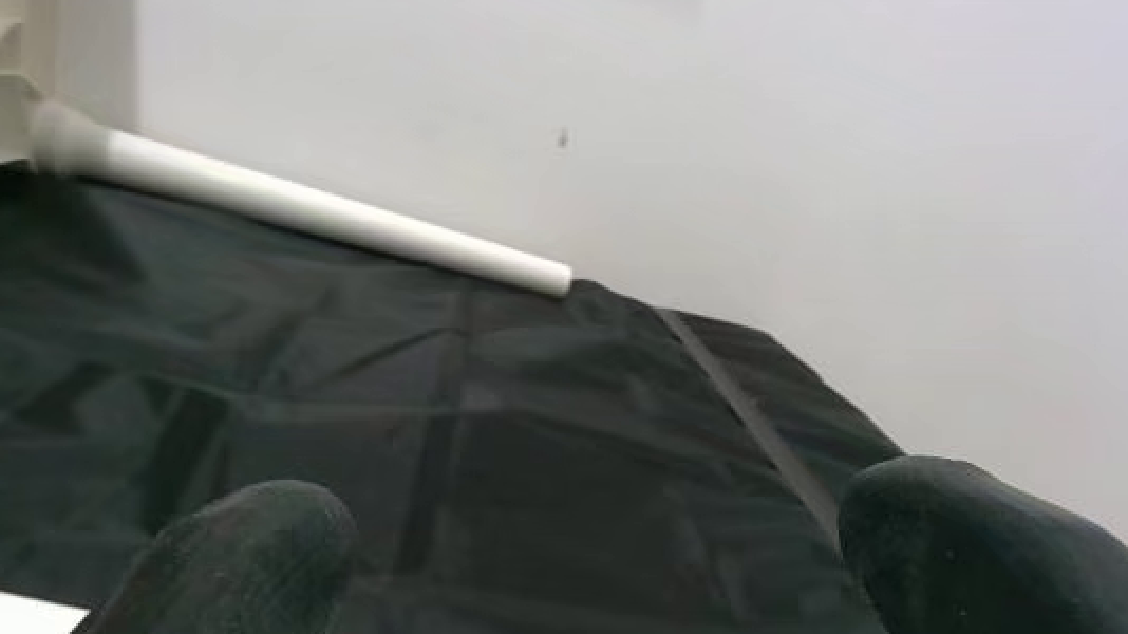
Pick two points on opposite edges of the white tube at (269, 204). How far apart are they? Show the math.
Physical span ≈ 35.4 cm
Edge pixels: (32, 129), (551, 295)
Span in pixels = √((551 − 32)² + (295 − 129)²) = 545 px
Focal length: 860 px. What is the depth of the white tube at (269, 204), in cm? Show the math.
Distance from the camera = focal length × physical span / span in pixels = 860 × 35.4 / 545 = 55.9 cm
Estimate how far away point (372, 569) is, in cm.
25.3
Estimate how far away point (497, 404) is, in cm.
38.8
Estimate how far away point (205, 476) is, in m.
0.270
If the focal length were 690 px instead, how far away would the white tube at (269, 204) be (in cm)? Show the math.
Distance from the camera = focal length × physical span / span in pixels = 690 × 35.4 / 545 = 44.8 cm
